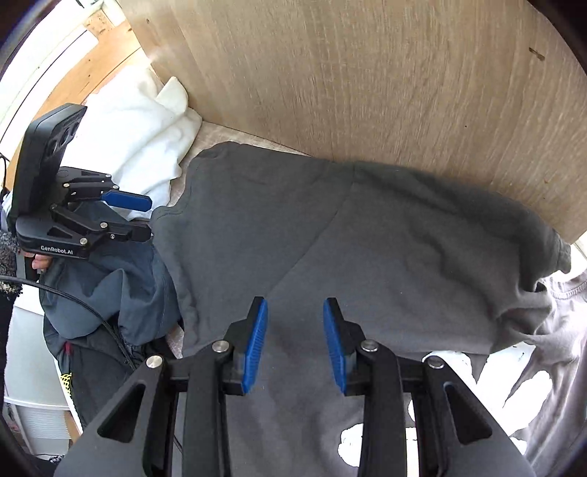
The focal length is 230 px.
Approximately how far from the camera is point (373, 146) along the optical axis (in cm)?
19.0

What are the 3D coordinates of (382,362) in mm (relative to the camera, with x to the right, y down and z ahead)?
(30, 41, 64)

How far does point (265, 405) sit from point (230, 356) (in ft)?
0.48

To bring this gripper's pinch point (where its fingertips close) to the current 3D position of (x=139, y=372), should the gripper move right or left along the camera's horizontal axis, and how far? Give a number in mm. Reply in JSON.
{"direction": "left", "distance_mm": 54}

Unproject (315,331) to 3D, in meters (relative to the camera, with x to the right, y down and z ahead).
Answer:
(0.017, 0.075, 0.174)

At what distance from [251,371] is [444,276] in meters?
0.16

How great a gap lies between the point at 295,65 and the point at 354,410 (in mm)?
303

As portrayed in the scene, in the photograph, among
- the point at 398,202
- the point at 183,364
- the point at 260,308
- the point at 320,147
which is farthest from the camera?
the point at 320,147

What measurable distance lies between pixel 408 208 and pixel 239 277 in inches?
6.53

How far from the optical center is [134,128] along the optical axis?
0.24m

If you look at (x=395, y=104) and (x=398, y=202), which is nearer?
(x=395, y=104)

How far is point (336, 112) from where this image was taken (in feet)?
0.60

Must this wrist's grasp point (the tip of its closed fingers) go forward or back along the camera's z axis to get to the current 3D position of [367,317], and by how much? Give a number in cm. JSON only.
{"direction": "forward", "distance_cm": 3.3}

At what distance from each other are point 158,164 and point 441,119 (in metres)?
0.33

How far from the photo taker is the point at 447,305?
144 mm

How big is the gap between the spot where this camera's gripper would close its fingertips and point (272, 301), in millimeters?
64

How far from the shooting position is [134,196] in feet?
0.67

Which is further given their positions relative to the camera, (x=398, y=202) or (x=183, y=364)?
(x=398, y=202)

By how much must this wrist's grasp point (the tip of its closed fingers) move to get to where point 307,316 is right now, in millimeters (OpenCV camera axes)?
(10, 26, 49)

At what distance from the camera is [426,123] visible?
131mm

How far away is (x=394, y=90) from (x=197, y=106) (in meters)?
0.34

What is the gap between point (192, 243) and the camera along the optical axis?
0.22 meters

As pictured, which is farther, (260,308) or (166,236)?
(166,236)

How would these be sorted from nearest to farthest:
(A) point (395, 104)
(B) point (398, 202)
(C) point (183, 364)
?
1. (C) point (183, 364)
2. (A) point (395, 104)
3. (B) point (398, 202)

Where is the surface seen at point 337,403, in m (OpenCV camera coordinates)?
(0.036, 0.137, 0.151)

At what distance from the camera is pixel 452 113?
0.355 ft

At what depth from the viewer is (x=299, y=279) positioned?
191 mm
